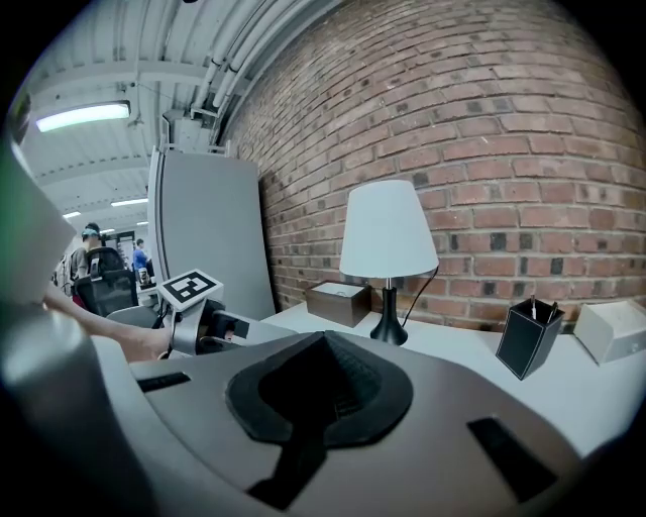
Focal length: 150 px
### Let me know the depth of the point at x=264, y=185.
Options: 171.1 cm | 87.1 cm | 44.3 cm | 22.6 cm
87.1 cm

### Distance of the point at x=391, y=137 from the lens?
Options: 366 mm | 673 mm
366 mm

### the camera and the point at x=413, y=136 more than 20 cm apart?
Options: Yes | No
Yes

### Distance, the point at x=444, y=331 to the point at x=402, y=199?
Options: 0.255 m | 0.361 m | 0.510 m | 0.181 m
0.361 m

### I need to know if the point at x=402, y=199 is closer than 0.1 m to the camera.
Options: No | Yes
No

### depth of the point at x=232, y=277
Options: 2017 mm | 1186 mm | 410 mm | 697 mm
697 mm

